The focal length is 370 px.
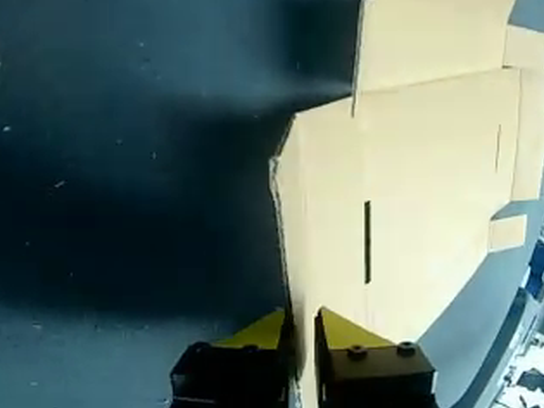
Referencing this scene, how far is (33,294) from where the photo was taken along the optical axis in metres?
0.082

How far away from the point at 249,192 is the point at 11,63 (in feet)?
0.268

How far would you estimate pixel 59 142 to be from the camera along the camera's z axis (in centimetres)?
7.7

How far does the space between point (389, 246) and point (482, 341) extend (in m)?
0.491

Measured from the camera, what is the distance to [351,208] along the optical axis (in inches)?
5.79

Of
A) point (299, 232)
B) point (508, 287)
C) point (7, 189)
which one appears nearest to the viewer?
point (7, 189)

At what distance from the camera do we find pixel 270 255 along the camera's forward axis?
0.132 m

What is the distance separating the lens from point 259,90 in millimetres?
109

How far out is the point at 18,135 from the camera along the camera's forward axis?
0.229 ft

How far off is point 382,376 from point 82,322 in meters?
0.083

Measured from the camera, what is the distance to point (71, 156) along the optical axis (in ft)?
0.263

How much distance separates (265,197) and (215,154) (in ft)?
0.084

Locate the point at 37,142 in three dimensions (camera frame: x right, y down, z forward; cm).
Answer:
(-5.7, -1.4, 7.4)

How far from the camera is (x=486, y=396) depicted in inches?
42.60

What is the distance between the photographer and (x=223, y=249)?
0.389ft

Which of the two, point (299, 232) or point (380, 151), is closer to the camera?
point (299, 232)

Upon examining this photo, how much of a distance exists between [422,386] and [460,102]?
174 millimetres

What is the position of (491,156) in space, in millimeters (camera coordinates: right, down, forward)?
(168, -35, 242)

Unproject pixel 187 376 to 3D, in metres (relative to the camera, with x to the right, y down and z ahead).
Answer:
(-0.021, 0.041, 0.078)

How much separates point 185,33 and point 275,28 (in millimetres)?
31

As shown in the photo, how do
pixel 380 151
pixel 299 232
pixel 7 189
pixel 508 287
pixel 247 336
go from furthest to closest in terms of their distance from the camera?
1. pixel 508 287
2. pixel 380 151
3. pixel 299 232
4. pixel 247 336
5. pixel 7 189

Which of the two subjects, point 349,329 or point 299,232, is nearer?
point 349,329

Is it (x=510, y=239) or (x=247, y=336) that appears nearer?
(x=247, y=336)
